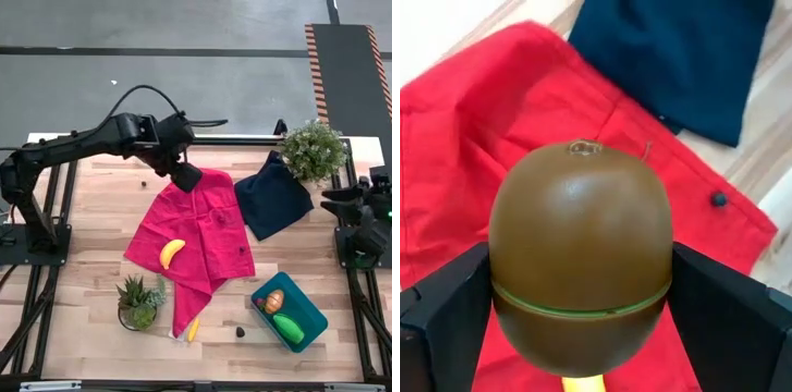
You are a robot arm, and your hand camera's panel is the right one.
gripper line to the brown egg-shaped toy fruit at column 581, row 245, vertical (wrist cam): 19 mm up
the brown egg-shaped toy fruit at column 581, row 245 horizontal offset from tool tip: 4 mm left
